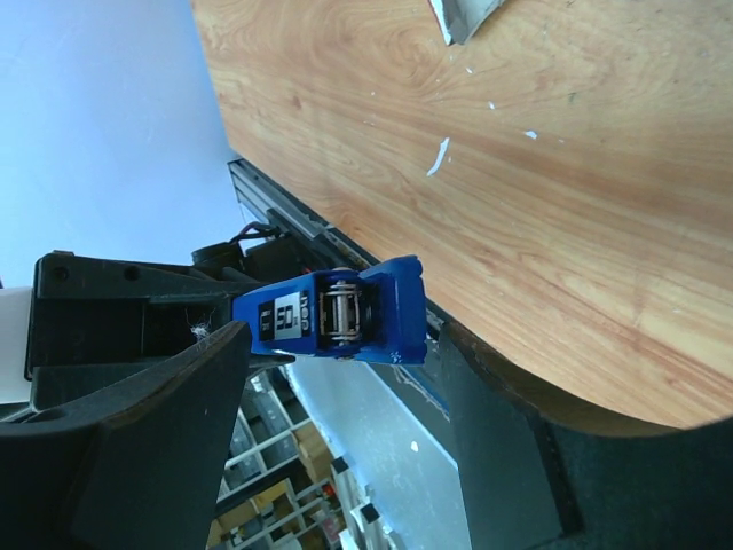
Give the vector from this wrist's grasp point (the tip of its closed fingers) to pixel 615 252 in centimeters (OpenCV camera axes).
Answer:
(10.9, -2.7, 3.1)

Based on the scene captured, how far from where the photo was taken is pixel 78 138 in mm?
657

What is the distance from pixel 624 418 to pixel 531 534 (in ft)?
0.081

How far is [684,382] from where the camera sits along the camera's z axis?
0.173 metres

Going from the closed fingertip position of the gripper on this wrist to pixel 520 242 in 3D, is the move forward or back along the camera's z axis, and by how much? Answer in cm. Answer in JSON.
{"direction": "forward", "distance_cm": 7.6}

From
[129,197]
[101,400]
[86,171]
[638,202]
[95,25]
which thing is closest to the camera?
[101,400]

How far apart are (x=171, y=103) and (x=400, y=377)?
22.34 inches

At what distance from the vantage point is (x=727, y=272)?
5.72 inches

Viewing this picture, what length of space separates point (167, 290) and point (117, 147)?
1.886ft

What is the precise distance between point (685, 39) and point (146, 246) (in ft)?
2.627

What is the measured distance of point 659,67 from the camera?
0.463 feet

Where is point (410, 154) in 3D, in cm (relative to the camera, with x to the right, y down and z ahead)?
(3.0, -7.5, 28.3)

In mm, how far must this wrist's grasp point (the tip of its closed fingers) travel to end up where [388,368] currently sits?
309

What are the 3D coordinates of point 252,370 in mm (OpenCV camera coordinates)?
(-57, 51, 229)

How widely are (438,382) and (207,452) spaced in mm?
284

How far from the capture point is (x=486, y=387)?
3.66 inches

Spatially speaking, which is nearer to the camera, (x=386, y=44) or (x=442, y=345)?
(x=442, y=345)

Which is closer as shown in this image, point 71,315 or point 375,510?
point 71,315

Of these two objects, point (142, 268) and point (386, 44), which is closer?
point (142, 268)

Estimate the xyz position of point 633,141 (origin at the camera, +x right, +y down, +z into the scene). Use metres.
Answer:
(0.096, -0.046, 0.157)

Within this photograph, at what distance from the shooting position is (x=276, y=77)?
439 millimetres

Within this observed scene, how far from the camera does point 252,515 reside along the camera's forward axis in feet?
14.694

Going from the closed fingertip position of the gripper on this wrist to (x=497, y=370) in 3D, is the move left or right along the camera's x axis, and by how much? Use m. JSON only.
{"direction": "right", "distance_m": 0.036}

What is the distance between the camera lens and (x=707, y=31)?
127mm

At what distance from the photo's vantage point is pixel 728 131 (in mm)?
131

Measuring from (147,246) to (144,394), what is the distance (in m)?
0.774

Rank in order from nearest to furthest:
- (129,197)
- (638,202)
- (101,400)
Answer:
(101,400)
(638,202)
(129,197)
